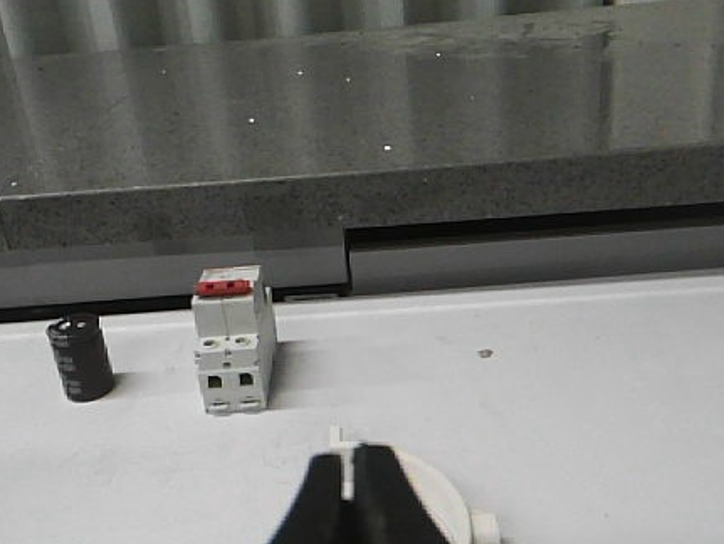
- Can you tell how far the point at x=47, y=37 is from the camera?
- 111.8 cm.
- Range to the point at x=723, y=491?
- 37.8 cm.
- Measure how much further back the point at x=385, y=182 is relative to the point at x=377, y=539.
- 45.1 cm.
